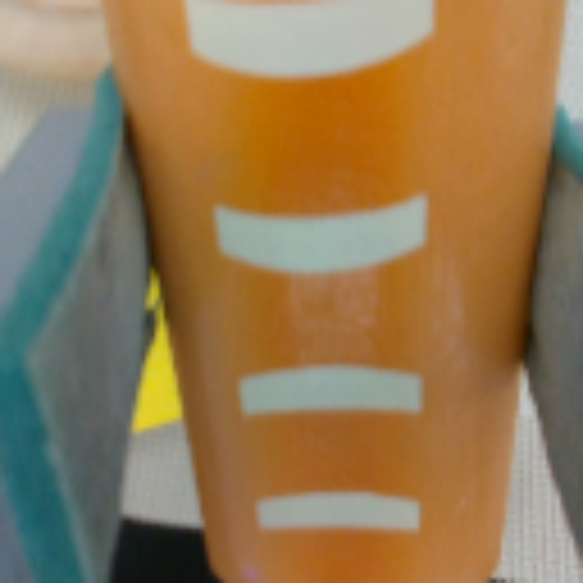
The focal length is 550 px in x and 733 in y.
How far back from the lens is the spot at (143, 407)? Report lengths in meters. Its depth is about 0.136 meters.
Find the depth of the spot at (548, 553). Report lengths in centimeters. 15.6 centimeters or so.
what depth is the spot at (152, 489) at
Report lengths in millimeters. Estimated at 143 millimeters.
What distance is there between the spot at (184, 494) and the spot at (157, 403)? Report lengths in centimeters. Best guess: 2.1 centimeters.
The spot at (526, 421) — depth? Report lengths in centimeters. Somewhere near 15.1 centimeters.
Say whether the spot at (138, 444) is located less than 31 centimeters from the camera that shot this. Yes
